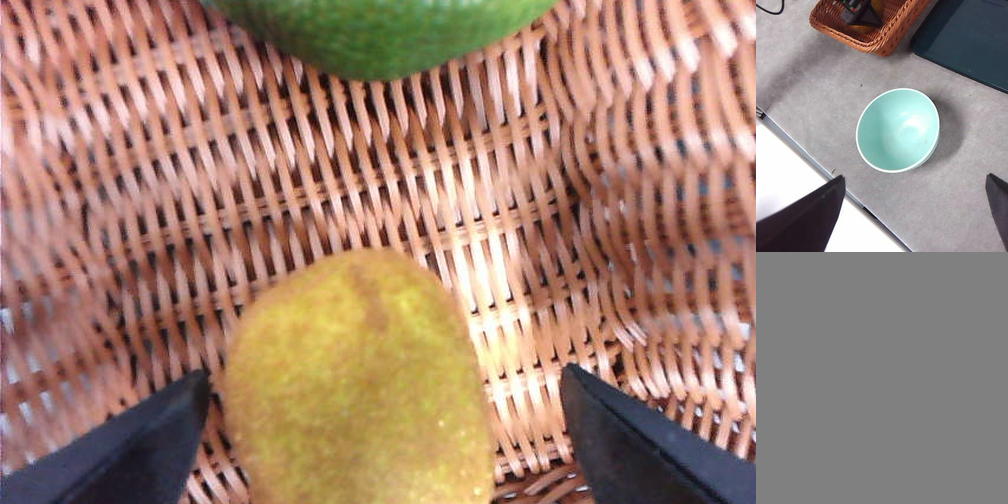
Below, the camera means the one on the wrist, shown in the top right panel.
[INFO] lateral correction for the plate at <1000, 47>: right: 13.3 cm
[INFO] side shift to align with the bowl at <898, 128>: left: 2.8 cm
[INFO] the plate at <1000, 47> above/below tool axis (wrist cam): up: 5.1 cm
